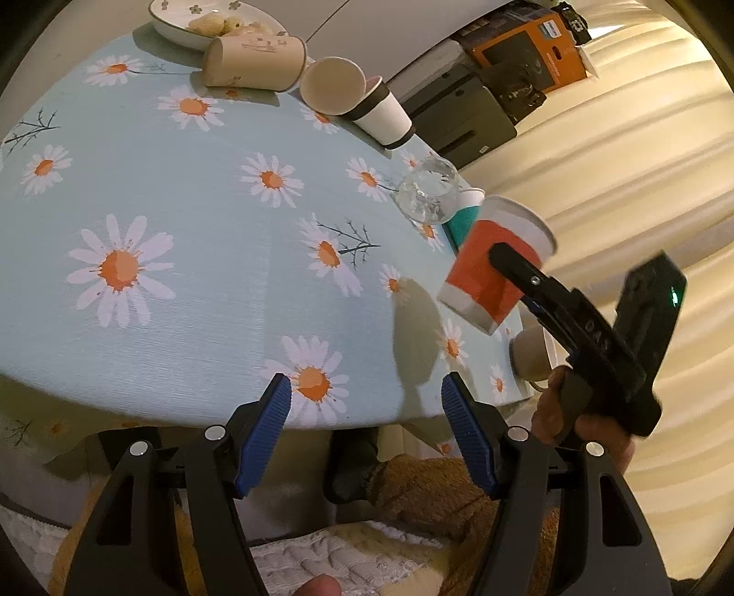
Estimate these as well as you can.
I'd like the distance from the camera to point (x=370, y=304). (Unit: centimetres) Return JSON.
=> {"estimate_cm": 23.2}
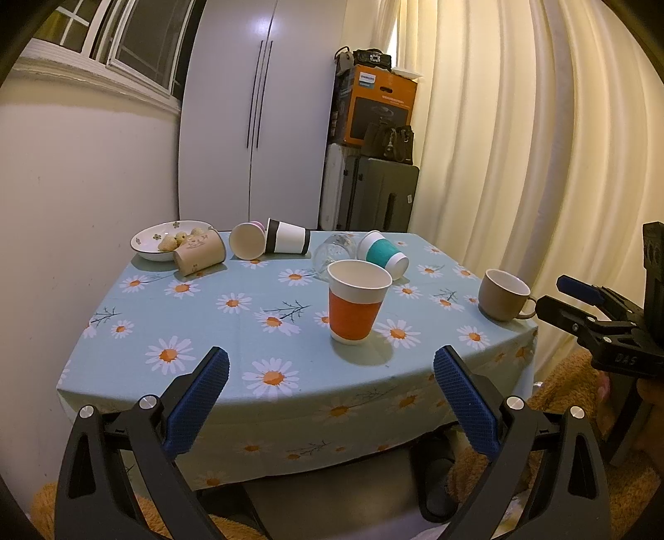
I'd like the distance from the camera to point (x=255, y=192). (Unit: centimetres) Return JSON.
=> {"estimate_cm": 162.7}
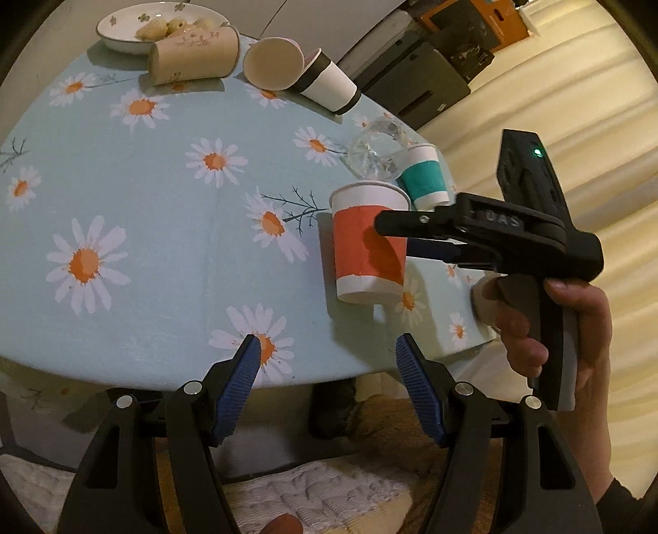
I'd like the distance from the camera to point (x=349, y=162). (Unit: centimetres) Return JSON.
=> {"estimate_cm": 30.1}
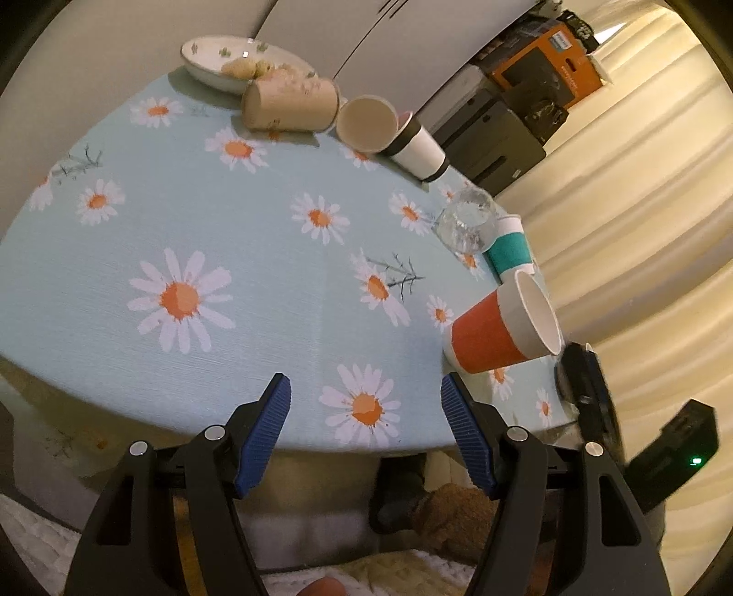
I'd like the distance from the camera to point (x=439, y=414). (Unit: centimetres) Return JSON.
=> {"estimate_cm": 21.2}
